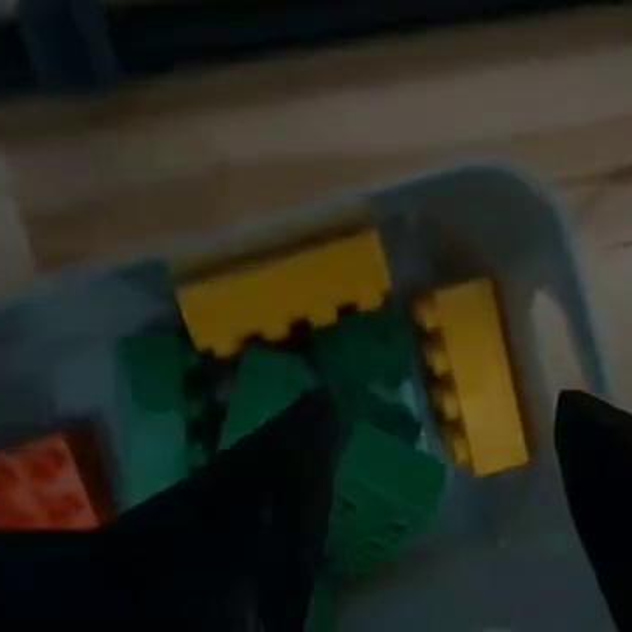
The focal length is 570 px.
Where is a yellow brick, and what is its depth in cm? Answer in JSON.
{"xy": [455, 309], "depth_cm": 18.2}
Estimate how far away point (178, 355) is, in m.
0.172
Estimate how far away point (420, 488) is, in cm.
18.0
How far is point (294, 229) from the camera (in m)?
0.171
